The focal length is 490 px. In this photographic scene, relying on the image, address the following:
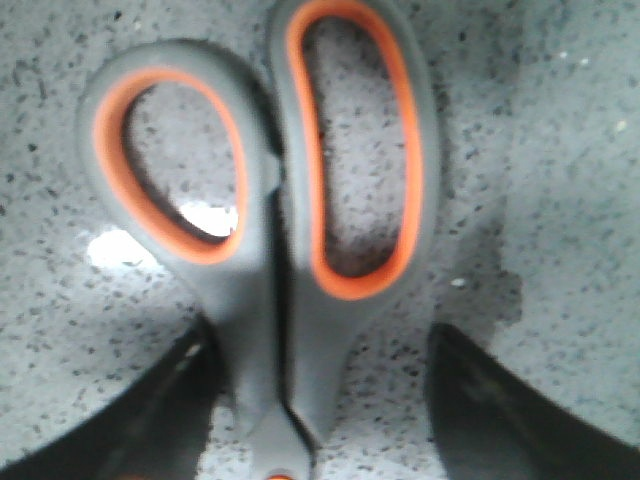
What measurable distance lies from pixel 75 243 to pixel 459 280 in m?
0.096

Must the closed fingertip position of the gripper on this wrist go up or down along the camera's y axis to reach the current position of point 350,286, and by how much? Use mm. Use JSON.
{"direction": "up", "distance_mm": 19}

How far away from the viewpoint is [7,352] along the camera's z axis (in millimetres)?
126

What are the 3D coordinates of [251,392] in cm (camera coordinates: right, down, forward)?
(-1.8, 3.9, 11.9)

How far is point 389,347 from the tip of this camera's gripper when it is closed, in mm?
19

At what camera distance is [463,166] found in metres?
0.119

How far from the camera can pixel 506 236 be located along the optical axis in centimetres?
12.2

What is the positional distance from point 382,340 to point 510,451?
0.055 m

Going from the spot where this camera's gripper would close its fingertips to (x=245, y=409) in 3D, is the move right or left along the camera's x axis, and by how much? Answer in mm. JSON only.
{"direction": "left", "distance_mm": 20}

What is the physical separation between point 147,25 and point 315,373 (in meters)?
0.089

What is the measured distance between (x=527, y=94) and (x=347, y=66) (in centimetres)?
4.3

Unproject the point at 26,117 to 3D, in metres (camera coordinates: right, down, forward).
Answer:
(-0.069, -0.026, 0.115)

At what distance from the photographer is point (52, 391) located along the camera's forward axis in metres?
0.128

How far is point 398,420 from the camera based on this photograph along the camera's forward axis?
13.1cm

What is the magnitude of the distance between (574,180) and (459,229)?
30 millimetres

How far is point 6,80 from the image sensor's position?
11.3 cm

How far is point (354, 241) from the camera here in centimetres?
12.1

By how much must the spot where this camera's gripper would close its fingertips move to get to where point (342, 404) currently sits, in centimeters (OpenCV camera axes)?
(0.4, 1.4, 1.3)

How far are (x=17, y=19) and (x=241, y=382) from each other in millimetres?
98

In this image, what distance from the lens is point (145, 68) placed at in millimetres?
103

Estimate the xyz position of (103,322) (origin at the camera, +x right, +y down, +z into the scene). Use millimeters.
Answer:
(-56, 23, 125)

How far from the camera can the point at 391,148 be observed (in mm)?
117
